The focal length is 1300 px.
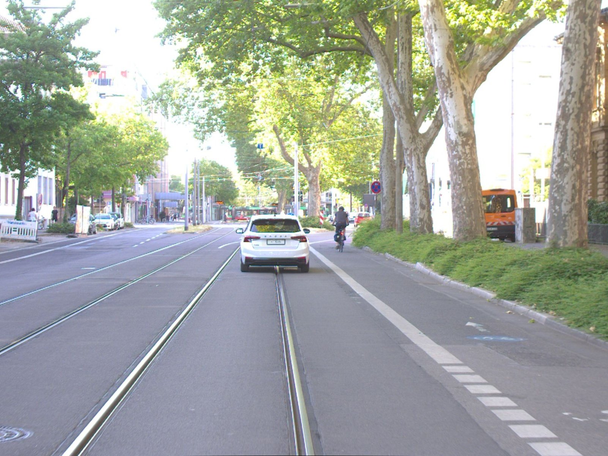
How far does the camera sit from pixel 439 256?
33.4 meters

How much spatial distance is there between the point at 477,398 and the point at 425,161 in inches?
1310

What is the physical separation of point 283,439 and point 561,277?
41.9ft

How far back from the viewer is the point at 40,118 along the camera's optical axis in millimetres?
67098

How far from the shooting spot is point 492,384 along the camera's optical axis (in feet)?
38.3

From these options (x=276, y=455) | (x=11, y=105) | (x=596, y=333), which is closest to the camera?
(x=276, y=455)

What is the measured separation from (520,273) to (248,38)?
31.7 m

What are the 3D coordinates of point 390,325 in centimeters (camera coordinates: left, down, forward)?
(-116, 131, 1756)

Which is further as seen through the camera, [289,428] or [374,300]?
[374,300]

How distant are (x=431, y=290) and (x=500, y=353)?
12.2m

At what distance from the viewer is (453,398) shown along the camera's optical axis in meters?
10.7

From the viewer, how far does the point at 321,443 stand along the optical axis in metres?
8.59

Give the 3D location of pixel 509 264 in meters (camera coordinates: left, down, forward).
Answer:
(-3.96, 0.70, 25.12)

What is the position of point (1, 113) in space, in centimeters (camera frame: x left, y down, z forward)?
(1571, -591, 6743)

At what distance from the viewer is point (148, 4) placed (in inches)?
1848

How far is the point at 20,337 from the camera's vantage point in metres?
15.5

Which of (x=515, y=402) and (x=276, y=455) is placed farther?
(x=515, y=402)

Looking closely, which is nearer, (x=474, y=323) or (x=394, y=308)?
(x=474, y=323)

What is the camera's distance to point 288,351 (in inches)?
556

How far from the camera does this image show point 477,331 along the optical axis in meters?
17.2

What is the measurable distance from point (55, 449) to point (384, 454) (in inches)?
82.9

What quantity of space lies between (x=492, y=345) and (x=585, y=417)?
5711 millimetres

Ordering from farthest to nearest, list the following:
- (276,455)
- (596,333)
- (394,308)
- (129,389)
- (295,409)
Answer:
(394,308)
(596,333)
(129,389)
(295,409)
(276,455)
